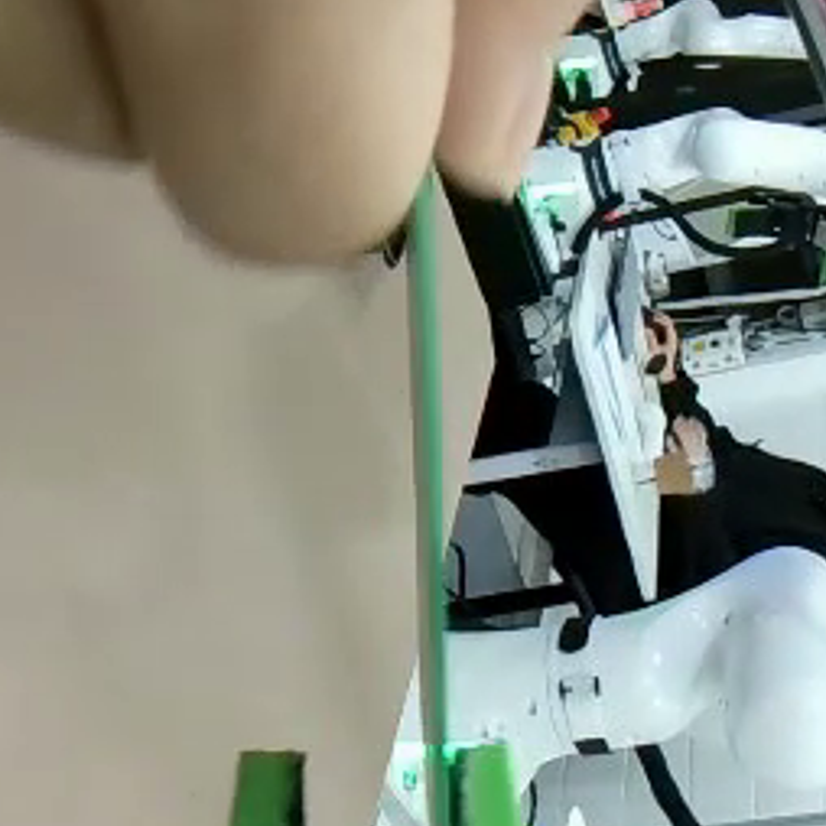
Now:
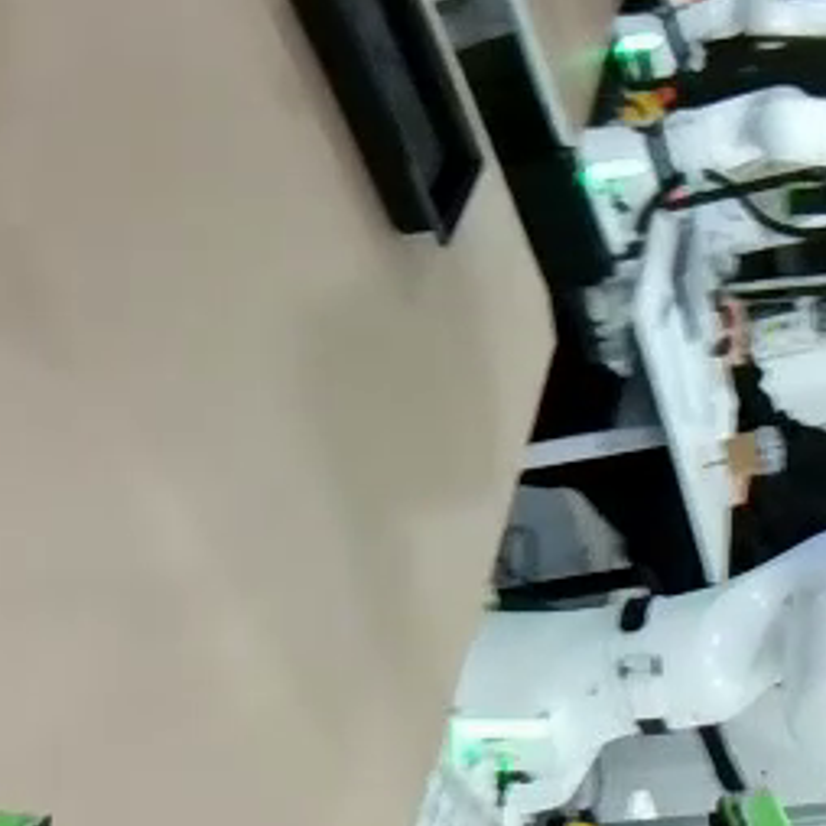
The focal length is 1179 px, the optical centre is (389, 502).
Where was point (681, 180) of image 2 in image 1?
[617, 200]
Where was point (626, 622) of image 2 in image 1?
[565, 642]
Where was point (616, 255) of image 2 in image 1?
[552, 273]
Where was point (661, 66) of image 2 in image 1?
[598, 86]
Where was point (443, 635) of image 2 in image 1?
[387, 661]
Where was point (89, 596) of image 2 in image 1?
[37, 627]
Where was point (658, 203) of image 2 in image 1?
[594, 222]
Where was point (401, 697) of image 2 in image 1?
[346, 723]
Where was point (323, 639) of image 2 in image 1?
[269, 666]
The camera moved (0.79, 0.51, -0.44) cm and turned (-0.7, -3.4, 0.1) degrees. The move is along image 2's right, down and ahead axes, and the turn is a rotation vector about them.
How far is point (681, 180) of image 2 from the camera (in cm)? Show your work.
In image 1: (617, 200)
Lens distortion: too large to triangulate
Estimated depth: about 191.5 cm
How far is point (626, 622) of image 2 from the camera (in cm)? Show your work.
In image 1: (565, 642)
Lens distortion: small
Without the rotation = (565, 642) rotated by (0.7, 3.4, -0.1) degrees = (637, 628)
Parallax in x = 637 - 626 = 11 px
Pixels from centre = 637 - 389 = 248 px
Depth = (focal length * move right - pixels from centre * move ahead) / parallax = (1179 * 0.79 - 248 * (-0.44)) / 11 = (931.41 - (-109.12)) / 11 = 1040.53 / 11 = 94.6 cm
